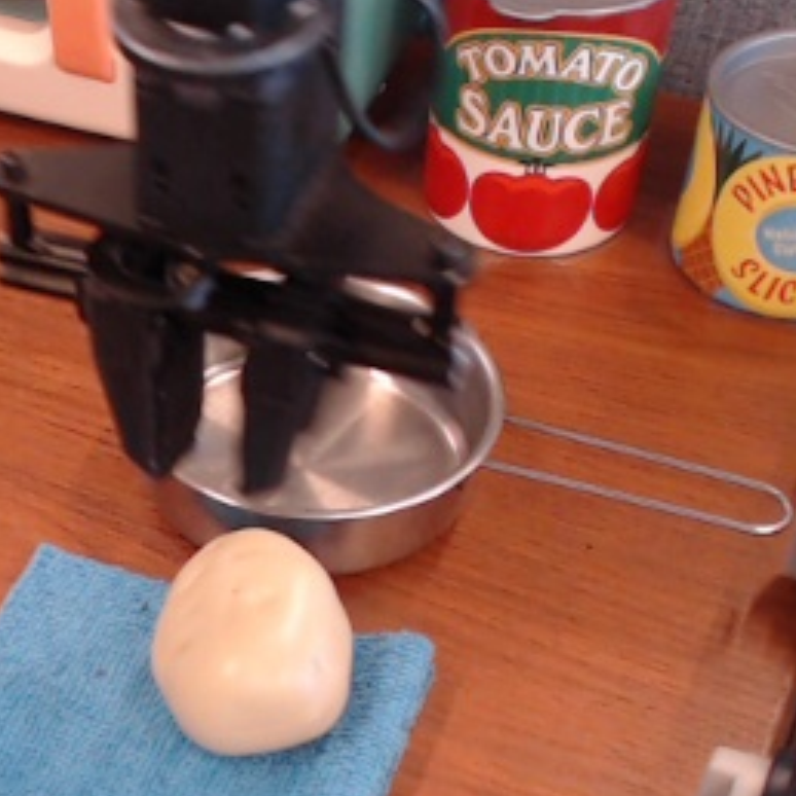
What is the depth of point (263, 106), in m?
0.341
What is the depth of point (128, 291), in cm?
38.2
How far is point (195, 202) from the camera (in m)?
0.362
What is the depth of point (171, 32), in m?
0.336
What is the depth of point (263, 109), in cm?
34.2
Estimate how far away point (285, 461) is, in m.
0.397
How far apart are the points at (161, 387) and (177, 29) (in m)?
0.089
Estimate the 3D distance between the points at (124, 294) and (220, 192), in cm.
3.4
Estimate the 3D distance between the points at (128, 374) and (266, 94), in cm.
7.7
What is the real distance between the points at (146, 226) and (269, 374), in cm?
3.9
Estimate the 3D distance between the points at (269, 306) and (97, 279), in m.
0.036
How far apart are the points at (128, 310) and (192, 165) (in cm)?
3.9
